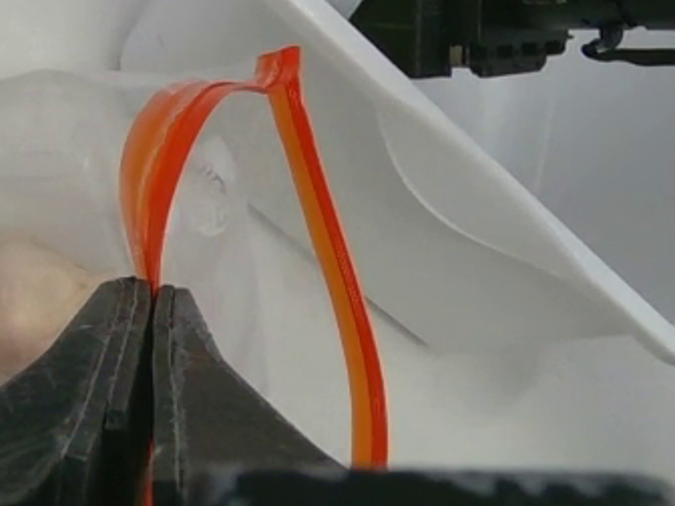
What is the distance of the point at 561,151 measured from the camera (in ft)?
1.970

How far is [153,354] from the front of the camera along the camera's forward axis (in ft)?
0.360

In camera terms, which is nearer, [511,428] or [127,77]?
[127,77]

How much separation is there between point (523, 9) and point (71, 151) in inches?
8.17

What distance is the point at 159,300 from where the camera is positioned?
0.433ft

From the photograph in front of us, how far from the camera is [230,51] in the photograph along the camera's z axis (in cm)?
35.0

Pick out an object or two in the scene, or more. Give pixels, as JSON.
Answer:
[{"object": "zipper", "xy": [346, 314]}]

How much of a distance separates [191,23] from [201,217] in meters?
0.108

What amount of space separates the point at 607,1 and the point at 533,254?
0.106 metres

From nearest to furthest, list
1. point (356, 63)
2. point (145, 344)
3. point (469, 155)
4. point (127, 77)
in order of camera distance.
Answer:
point (145, 344), point (356, 63), point (469, 155), point (127, 77)

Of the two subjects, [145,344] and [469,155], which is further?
[469,155]

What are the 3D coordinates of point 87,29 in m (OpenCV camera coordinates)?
(-0.124, -0.111, 0.414)

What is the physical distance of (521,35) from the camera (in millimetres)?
412

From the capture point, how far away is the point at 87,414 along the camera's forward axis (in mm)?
87

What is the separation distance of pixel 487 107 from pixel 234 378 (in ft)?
1.819

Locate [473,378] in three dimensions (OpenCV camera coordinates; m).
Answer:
(0.076, 0.073, 0.542)

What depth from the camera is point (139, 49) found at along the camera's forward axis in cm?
39.9

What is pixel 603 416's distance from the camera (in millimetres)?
622
